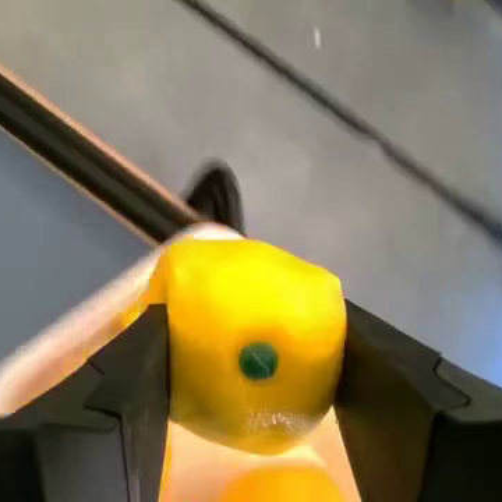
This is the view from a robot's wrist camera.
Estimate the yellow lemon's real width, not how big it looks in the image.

It measures about 3.3 cm.

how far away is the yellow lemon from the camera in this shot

The yellow lemon sits about 8.5 cm away.

